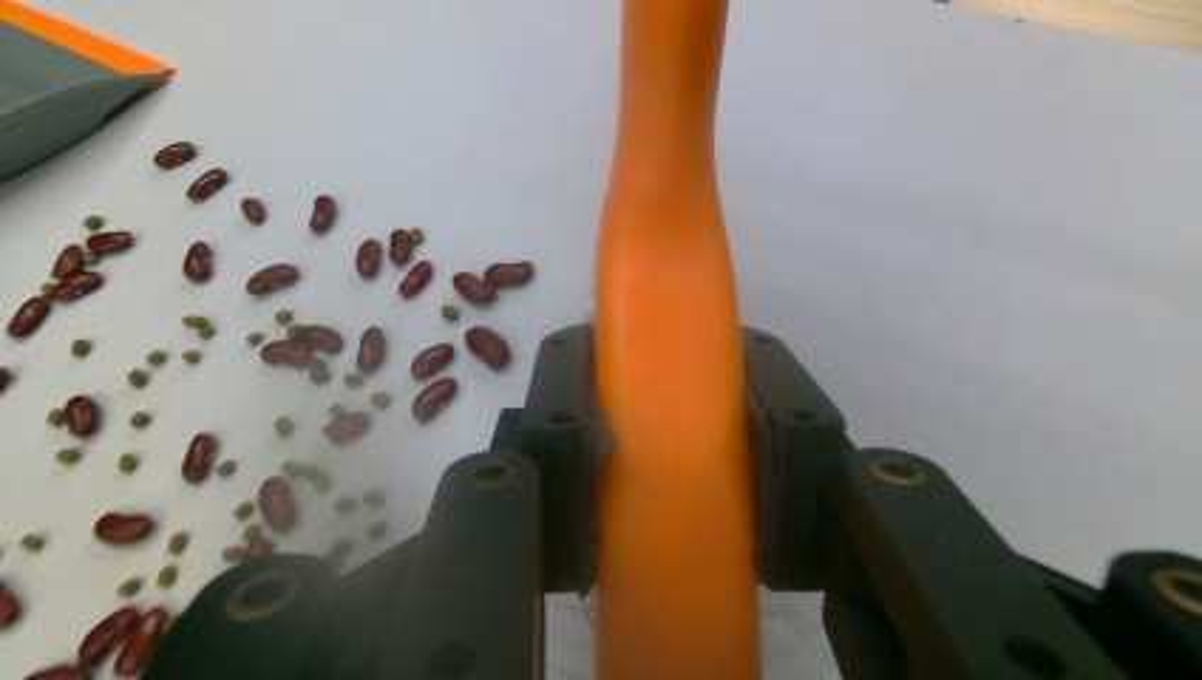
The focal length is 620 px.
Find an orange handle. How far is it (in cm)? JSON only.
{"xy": [678, 610], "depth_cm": 7.4}
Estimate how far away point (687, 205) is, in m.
0.093
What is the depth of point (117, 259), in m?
0.222
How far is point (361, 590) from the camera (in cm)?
6.2
